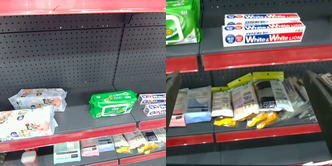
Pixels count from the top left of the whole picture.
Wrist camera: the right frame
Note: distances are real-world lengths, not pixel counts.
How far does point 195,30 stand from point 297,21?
0.270 m

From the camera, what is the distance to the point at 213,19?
1.804ft

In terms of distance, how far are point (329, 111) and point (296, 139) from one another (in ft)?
3.586

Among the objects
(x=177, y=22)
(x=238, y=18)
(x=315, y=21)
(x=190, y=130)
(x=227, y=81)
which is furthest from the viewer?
(x=227, y=81)

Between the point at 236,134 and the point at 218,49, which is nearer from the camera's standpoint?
the point at 218,49

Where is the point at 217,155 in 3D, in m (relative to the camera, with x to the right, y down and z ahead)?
(-0.197, 0.448, 0.987)

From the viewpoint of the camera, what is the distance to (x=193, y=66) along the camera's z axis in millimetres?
396

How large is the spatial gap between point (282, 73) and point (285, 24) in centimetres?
44.6

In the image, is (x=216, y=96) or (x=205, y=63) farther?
(x=216, y=96)

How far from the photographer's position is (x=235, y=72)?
0.825 meters

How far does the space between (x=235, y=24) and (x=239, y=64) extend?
0.116 meters

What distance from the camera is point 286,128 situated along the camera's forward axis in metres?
0.737

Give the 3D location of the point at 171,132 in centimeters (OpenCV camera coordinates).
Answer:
(-34.1, 21.8, 67.5)

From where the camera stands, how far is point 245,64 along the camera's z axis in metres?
0.416

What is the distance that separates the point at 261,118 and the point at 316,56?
355mm

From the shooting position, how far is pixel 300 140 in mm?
1107

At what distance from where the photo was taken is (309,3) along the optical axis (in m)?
0.667

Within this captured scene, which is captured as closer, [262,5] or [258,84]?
[262,5]

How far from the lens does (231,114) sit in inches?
28.62

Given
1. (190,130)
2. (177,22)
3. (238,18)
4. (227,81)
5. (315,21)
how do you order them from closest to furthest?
(177,22) → (238,18) → (315,21) → (190,130) → (227,81)

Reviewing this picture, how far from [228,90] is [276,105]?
0.262m

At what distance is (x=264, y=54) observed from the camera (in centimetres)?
42.0

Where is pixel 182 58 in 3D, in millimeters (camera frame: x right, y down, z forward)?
(-166, -62, 385)
